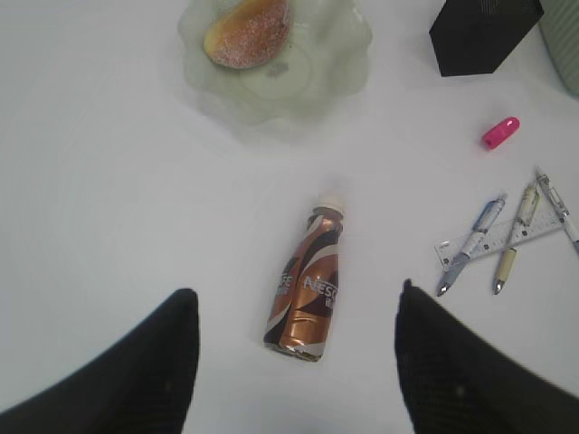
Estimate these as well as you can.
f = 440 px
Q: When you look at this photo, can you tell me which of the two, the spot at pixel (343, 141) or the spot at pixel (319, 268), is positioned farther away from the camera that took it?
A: spot at pixel (343, 141)
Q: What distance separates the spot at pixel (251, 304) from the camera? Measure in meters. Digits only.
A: 0.456
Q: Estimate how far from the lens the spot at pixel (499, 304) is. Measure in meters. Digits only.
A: 0.479
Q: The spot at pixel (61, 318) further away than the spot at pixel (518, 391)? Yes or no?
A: yes
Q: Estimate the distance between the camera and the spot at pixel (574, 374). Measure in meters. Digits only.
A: 0.462
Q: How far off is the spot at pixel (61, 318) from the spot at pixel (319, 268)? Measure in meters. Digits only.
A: 0.256
